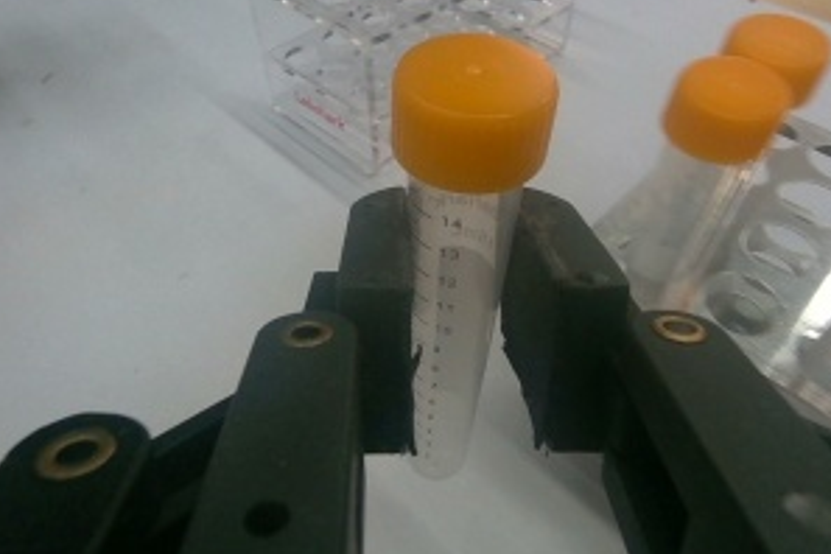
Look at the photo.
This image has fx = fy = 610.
The span of the orange cap from edge to edge is 2 cm.
